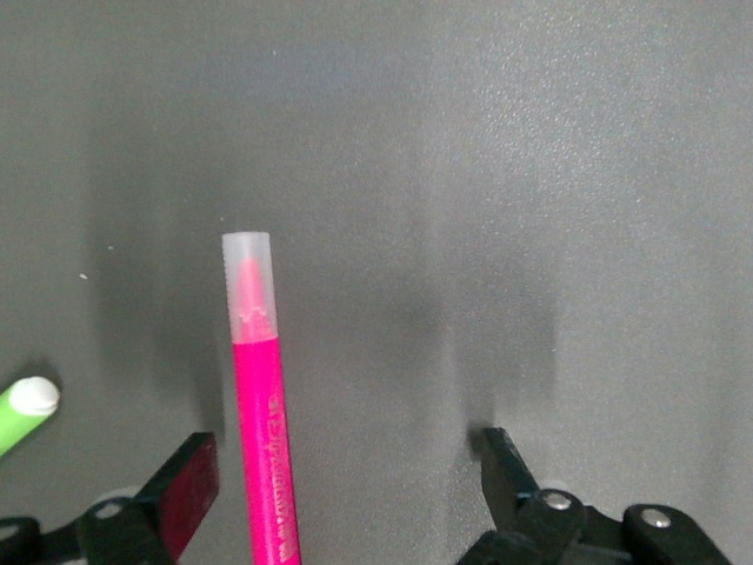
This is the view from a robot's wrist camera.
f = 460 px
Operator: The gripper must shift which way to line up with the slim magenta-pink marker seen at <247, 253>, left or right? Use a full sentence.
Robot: Horizontally, the slim magenta-pink marker seen at <247, 253> is offset from the gripper to the left.
